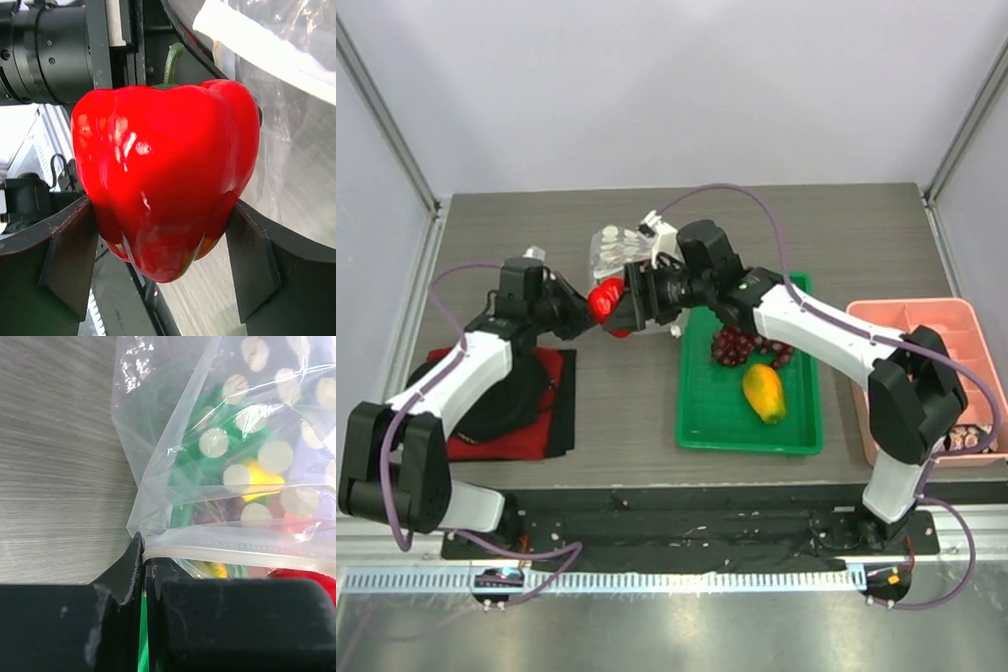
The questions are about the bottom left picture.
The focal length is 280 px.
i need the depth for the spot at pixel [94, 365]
235 mm from the camera.
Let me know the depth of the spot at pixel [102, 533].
I'd estimate 291 mm.
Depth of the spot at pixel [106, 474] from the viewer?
Somewhere near 275 mm.
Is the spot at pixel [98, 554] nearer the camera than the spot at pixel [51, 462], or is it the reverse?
Should be the spot at pixel [51, 462].
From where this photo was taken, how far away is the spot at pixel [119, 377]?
I'd say 255 mm.
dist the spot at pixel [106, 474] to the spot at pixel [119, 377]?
My estimate is 93 mm.
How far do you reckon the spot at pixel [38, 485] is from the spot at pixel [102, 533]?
Around 92 mm.
